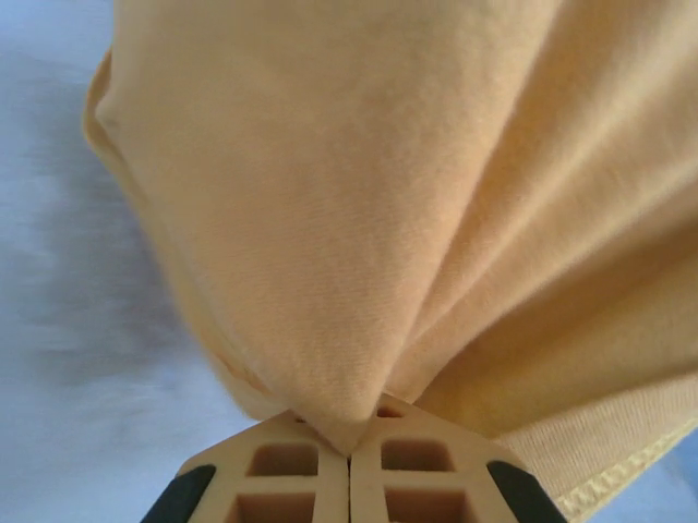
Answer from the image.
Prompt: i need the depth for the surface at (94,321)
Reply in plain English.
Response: The depth is 171 mm.

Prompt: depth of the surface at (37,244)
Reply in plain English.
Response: Estimated at 169 mm.

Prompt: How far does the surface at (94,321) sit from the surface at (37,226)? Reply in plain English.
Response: My estimate is 46 mm.

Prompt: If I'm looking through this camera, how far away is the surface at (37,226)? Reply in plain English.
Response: It's 172 mm away.

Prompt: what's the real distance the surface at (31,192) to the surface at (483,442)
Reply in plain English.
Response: 196 mm

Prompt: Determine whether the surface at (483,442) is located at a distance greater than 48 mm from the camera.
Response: Yes

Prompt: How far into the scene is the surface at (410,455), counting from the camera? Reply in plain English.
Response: 73 mm.

